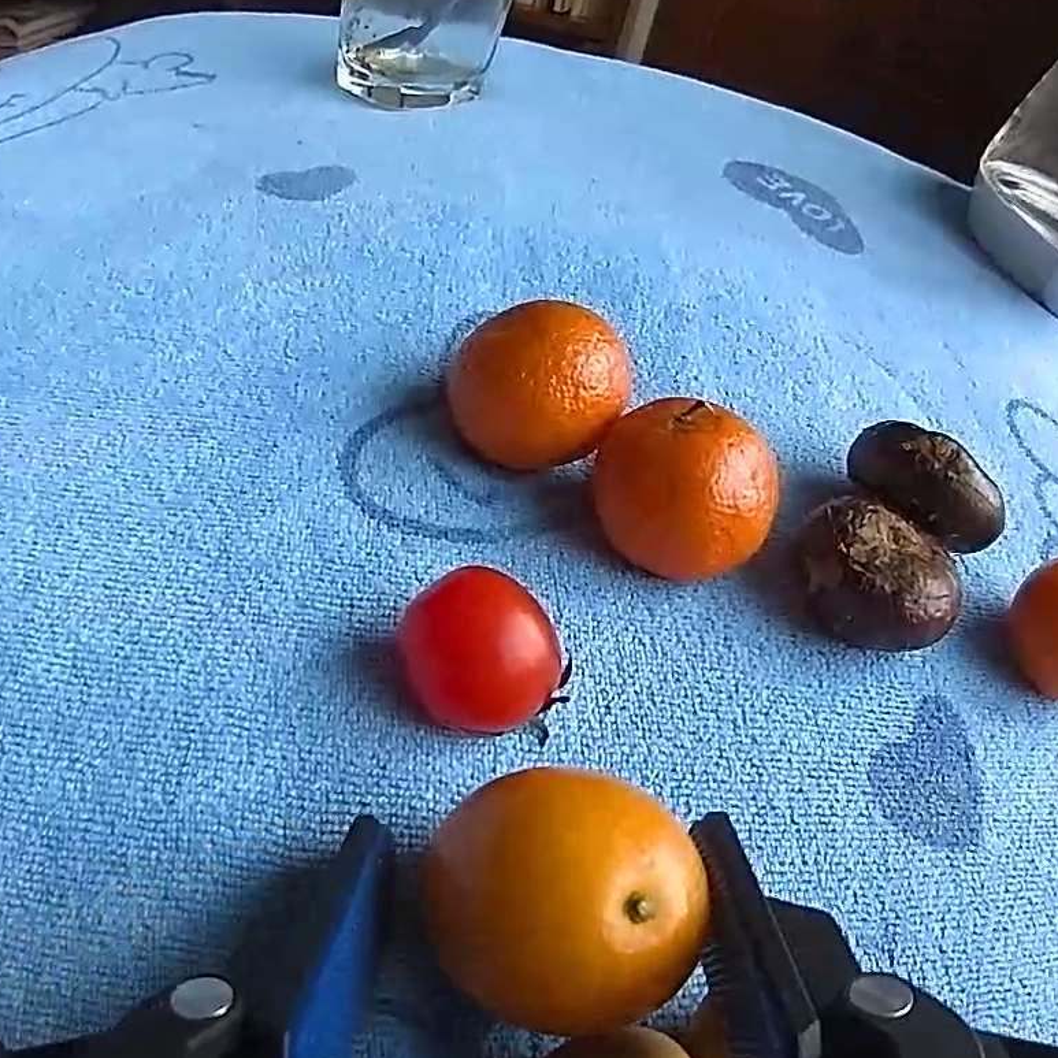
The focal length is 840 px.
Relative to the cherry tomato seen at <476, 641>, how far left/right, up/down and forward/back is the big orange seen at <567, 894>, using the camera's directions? right by 0.5in; down by 1.1in; back by 1.5in
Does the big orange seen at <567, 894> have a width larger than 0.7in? yep
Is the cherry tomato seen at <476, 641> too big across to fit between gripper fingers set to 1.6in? nope
